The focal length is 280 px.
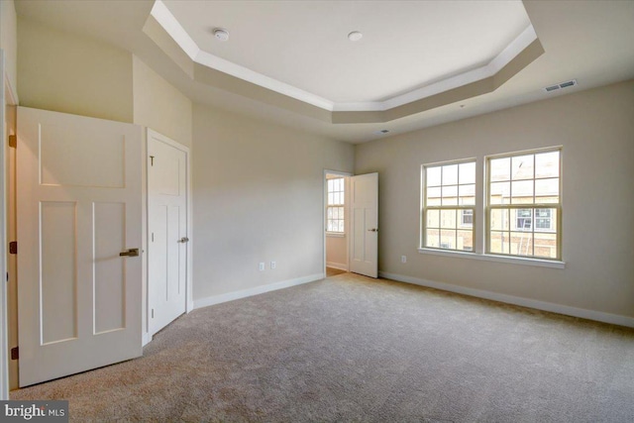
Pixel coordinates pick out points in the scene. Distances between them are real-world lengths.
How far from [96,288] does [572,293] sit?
518 cm

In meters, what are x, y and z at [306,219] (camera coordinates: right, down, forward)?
(-0.19, 0.15, 5.18)

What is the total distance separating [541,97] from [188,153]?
466 centimetres

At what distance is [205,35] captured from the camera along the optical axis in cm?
285

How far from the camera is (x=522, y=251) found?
4.03m

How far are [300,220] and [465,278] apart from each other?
2.88 m

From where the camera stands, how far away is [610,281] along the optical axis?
3.30 m

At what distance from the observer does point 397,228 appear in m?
5.42

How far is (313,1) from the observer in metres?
2.38

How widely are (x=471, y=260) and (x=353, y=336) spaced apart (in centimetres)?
260

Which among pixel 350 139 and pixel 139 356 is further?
pixel 350 139

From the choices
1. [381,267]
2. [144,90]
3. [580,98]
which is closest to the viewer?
[144,90]

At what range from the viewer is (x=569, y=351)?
2.65 m

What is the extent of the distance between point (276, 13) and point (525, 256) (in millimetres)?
4348

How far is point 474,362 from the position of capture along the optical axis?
2.47 meters

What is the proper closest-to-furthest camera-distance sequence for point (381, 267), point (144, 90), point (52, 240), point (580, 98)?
1. point (52, 240)
2. point (144, 90)
3. point (580, 98)
4. point (381, 267)

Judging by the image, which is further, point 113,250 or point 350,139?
point 350,139

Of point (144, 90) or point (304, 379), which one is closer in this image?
point (304, 379)

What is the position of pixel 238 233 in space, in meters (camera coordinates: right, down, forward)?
(-1.19, 0.33, 4.25)

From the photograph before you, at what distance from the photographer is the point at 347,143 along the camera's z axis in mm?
5973

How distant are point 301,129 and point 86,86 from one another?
3112mm

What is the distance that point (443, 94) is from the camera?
3930 mm

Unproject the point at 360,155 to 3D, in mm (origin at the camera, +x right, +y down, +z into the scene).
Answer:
(927, -1215, 6066)
